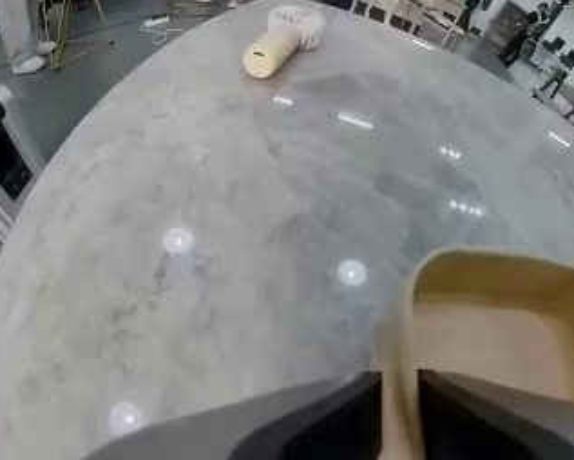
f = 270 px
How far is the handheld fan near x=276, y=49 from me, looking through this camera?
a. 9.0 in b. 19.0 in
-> a
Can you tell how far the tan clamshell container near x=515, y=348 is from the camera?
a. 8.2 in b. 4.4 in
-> b
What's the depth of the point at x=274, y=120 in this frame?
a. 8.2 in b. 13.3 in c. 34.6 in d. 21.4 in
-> a
